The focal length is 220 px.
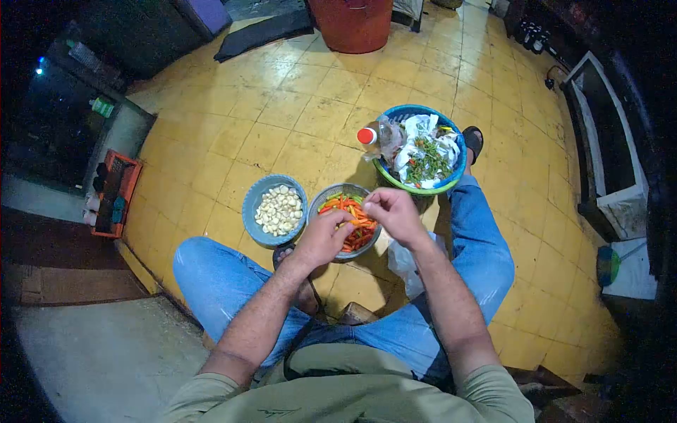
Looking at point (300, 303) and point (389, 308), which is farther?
point (389, 308)

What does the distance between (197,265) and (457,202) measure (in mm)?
669

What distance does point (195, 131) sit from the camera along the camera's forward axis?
94.9cm

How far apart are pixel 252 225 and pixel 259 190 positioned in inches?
5.07

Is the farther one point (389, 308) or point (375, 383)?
point (389, 308)

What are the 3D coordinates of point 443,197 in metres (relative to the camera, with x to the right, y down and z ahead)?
(0.409, -0.094, 0.723)

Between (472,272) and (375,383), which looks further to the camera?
(472,272)

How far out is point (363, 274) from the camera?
2.425 ft

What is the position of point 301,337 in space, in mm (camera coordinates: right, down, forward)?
(-67, 246, 418)

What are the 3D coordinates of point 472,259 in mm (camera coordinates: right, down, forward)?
(312, 82, 406)

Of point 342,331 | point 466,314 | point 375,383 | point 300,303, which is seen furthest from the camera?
point 300,303

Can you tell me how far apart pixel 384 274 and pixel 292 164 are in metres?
0.547

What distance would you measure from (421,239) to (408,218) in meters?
0.043

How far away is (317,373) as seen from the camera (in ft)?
0.902

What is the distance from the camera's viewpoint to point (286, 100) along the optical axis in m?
0.888

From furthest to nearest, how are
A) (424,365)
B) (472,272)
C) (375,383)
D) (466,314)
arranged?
(472,272), (424,365), (466,314), (375,383)

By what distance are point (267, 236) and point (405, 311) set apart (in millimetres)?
497

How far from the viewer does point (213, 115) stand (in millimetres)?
937

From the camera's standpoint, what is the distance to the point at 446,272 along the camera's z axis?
12.98 inches

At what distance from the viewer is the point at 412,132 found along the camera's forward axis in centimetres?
51.1

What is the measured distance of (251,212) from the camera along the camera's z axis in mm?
734

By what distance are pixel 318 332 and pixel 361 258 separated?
348mm

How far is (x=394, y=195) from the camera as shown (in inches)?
14.04
